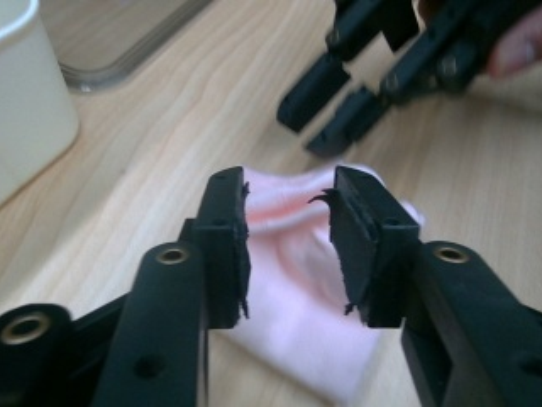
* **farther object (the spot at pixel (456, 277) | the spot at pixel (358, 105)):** spot at pixel (358, 105)
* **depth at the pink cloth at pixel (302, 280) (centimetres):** 17.0
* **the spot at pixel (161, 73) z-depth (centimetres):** 25.3
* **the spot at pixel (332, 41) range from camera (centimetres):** 18.2
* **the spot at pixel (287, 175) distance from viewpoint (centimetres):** 21.1
